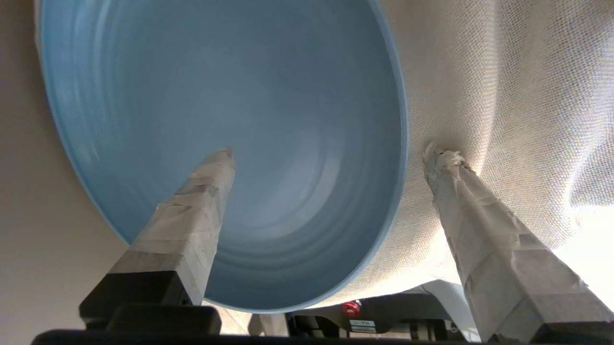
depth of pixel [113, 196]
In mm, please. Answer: 206
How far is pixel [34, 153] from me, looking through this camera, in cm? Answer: 21.2
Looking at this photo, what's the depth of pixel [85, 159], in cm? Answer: 20.1
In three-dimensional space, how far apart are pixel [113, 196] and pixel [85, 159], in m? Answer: 0.029
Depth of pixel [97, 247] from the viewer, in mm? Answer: 234
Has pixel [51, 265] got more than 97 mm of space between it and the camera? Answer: yes
